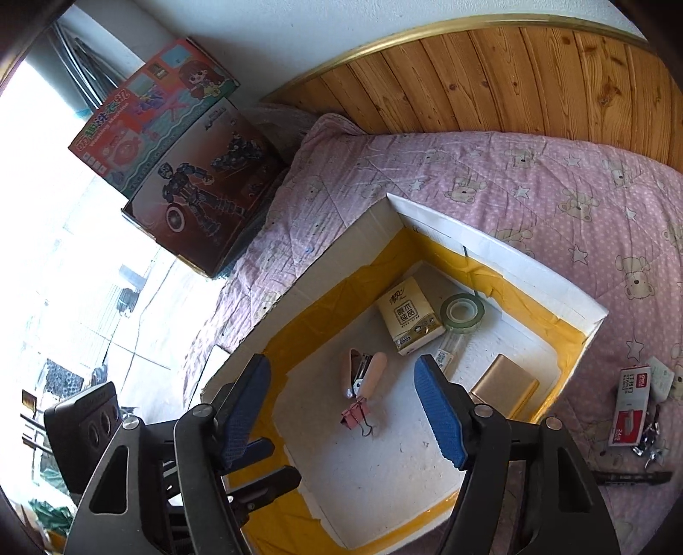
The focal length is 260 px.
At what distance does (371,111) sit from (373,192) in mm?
245

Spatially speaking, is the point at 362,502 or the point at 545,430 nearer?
the point at 545,430

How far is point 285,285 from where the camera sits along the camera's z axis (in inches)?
18.04

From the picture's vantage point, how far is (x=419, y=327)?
260mm

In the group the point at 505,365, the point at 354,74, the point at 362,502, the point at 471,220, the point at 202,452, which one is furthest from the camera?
the point at 354,74

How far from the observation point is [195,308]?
2.130ft

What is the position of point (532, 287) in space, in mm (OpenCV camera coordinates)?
(136, -1, 151)

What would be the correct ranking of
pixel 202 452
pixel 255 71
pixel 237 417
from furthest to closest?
pixel 255 71 > pixel 237 417 > pixel 202 452

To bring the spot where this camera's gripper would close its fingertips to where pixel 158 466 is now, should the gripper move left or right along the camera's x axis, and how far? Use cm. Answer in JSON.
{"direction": "left", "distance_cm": 6.2}

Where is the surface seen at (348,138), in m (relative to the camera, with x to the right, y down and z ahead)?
(0.018, -0.383, 0.588)

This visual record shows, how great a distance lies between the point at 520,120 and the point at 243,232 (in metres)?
0.72

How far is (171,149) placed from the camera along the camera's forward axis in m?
0.50

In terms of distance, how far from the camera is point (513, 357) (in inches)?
8.35

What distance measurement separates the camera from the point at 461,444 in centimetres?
6.3

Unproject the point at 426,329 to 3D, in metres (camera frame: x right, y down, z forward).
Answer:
(0.086, 0.041, 0.255)

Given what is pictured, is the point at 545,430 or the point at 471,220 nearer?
the point at 545,430

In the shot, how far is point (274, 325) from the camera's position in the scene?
258mm

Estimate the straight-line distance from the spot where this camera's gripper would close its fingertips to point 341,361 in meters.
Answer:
0.20

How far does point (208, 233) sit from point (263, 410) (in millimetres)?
526

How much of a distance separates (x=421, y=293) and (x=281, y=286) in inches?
10.44

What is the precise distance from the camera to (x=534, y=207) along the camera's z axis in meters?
0.27

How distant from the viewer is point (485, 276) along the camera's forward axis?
0.683 ft

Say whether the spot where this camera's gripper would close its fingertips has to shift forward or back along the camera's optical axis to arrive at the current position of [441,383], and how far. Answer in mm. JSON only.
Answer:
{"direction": "back", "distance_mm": 39}

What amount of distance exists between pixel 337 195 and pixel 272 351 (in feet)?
1.20

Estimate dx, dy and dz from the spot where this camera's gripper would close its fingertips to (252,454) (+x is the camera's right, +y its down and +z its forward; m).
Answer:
(-0.070, 0.091, 0.036)

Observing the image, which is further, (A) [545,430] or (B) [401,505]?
(B) [401,505]

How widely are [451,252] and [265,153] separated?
70.7 centimetres
